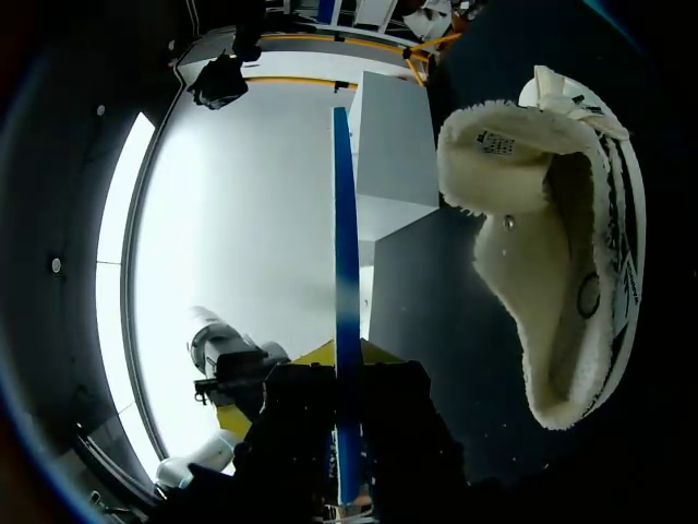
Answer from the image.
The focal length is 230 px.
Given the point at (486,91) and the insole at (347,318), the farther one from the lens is the point at (486,91).
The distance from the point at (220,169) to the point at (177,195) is 0.42 m.
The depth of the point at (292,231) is 1.49 m.
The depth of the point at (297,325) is 1.46 m.
